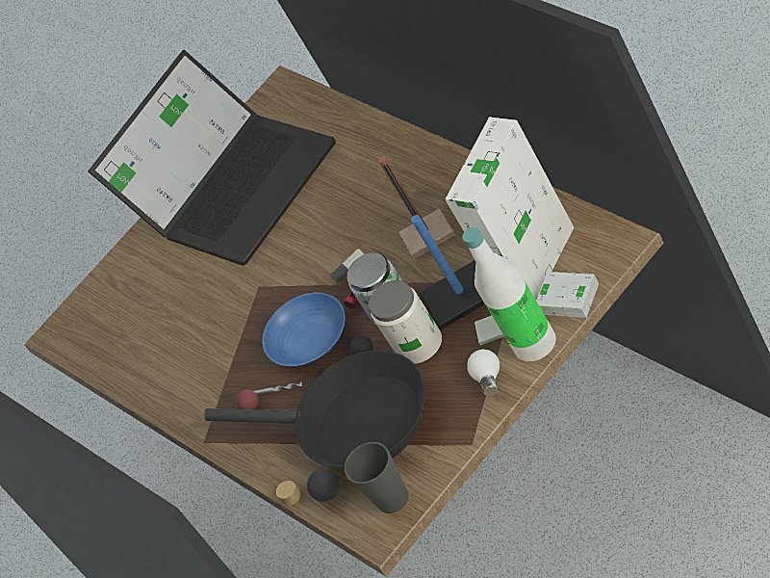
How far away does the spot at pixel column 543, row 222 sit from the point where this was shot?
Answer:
4.1 m
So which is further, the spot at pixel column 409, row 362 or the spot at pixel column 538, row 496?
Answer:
The spot at pixel column 538, row 496
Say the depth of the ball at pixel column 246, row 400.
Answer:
4.2 m
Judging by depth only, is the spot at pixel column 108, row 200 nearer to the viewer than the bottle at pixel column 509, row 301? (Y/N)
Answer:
N
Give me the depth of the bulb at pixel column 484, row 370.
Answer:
4.0 m
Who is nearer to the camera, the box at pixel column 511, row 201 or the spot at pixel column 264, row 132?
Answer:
The box at pixel column 511, row 201
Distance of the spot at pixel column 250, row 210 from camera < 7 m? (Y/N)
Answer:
Y
